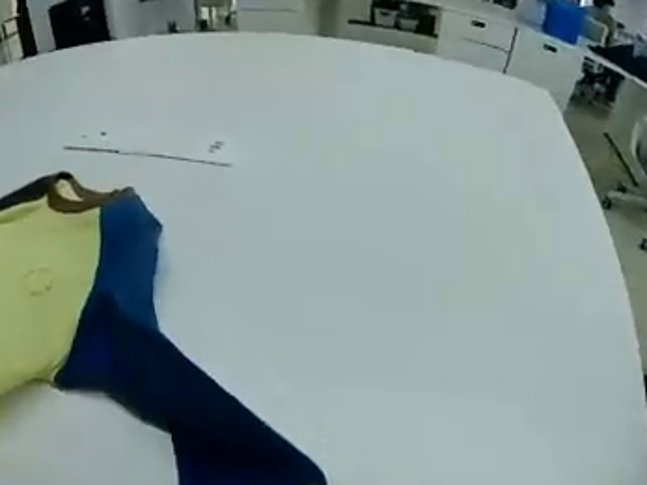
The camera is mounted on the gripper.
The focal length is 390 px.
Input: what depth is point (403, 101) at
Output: about 574 millimetres
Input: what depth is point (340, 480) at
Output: about 196 millimetres
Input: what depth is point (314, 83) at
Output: about 608 millimetres
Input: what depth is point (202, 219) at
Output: about 356 millimetres
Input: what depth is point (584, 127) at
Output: about 2606 millimetres
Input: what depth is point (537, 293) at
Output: about 313 millimetres
